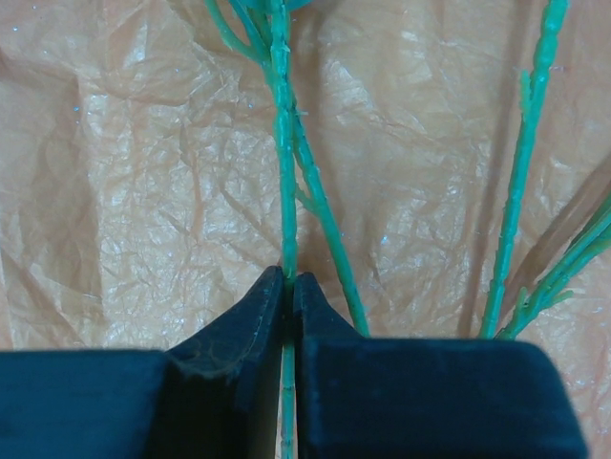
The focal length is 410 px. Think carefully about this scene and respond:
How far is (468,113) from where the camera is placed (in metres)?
0.14

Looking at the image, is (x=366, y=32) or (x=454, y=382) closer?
(x=454, y=382)

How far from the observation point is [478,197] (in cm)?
14.4

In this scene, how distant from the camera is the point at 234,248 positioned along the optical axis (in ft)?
0.50

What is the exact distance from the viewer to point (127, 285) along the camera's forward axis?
0.506ft

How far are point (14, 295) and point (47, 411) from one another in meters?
0.14

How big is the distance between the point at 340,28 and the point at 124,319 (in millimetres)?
132

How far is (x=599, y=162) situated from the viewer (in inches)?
5.54

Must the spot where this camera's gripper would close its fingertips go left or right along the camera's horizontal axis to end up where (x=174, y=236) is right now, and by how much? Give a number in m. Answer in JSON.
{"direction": "left", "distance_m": 0.043}

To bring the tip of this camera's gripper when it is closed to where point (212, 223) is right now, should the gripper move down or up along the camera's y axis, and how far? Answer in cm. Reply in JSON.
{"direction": "up", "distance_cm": 2.0}

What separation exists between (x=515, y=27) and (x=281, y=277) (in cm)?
11.4

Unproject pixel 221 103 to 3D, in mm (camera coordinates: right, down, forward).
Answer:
(-30, -45, 145)

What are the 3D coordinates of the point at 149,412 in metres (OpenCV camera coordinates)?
(-0.013, 0.015, 0.033)

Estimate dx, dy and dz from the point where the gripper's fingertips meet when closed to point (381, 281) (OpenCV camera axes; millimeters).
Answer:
(34, 2, 1)

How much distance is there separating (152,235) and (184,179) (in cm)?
2.4

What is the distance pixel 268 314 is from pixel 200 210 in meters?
0.07

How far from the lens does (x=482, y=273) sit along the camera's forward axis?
148 mm

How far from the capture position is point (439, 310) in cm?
15.1

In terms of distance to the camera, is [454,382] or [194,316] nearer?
[454,382]

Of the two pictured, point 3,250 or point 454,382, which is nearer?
point 454,382

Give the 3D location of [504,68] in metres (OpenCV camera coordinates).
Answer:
(0.068, -0.055, 0.138)

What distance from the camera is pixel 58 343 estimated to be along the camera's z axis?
15.3cm

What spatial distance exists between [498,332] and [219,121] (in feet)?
0.42

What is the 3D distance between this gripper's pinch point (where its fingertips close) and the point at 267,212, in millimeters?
25

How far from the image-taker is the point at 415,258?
0.488 feet
